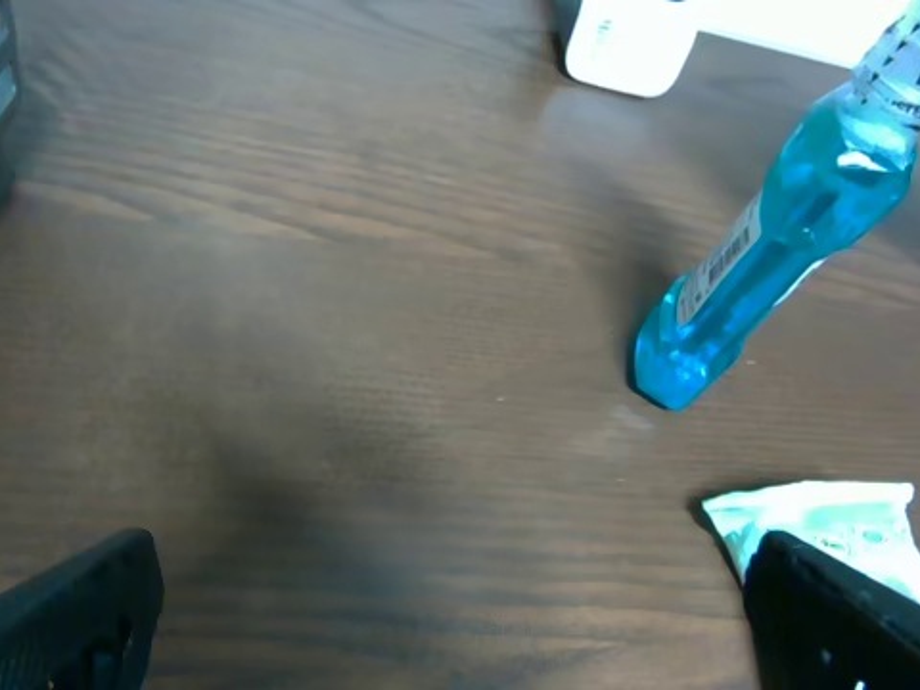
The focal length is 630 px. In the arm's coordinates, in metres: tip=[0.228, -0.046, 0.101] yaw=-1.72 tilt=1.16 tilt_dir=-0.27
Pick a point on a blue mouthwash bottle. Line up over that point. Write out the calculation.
Blue mouthwash bottle: at (773, 242)
Going straight down, the gripper lands: below the picture
Error right in the picture ≈ 0.121 m
Error up in the picture ≈ 0.128 m
Picture right, in the arm's axes = (cos(yaw), sin(yaw)) = (cos(-1.72), sin(-1.72)) = (-0.149, -0.989)
Picture up, in the arm's axes = (-sin(yaw), cos(yaw)) = (0.989, -0.149)
Move = error right * picture right + error up * picture up = 0.121 * (-0.149, -0.989) + 0.128 * (0.989, -0.149) = (0.109, -0.139) m
New position = tip + move = (0.228, -0.046) + (0.109, -0.139) = (0.337, -0.185) m
Distance to move = sqrt(0.109^2 + (-0.139)^2) = 0.177 m
Already lined up (within 0.02 m)? 0.177 >= 0.02, so no
